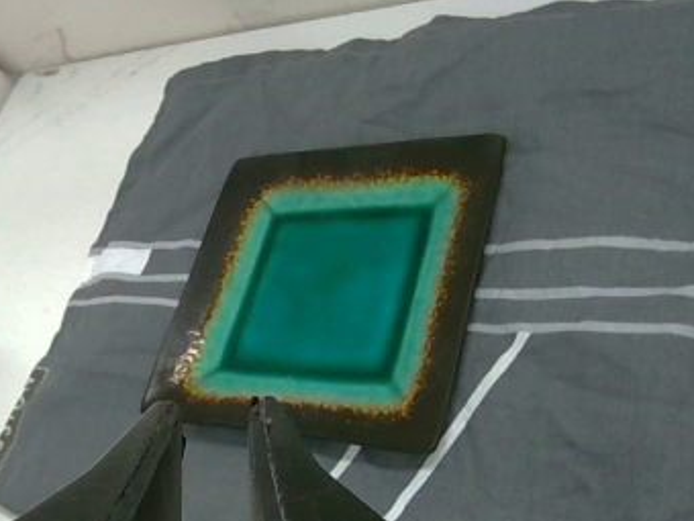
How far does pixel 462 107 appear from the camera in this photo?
1.766 ft

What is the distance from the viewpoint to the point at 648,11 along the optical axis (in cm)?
51.6

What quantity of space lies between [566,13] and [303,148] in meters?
0.19

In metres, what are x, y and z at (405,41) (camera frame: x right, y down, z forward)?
(0.040, -0.156, 0.599)

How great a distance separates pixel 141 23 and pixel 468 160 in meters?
0.41

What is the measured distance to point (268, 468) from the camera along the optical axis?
0.10 m

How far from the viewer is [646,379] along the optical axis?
15.54 inches

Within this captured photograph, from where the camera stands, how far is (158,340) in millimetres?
559

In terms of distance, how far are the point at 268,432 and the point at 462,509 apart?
12.12 inches

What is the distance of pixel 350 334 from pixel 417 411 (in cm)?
7.4

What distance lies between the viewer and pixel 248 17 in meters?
0.72

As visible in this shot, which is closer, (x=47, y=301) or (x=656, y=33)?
(x=656, y=33)

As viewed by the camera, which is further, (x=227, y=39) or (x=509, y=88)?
(x=227, y=39)

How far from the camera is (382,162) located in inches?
21.42

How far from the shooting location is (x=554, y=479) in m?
0.39

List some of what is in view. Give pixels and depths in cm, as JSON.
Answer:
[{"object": "plate", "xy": [339, 278], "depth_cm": 51.7}, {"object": "cloth", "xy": [650, 366], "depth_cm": 39.8}]

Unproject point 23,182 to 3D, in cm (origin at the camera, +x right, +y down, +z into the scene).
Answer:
(-32.2, -7.8, 77.7)

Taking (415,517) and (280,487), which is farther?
(415,517)
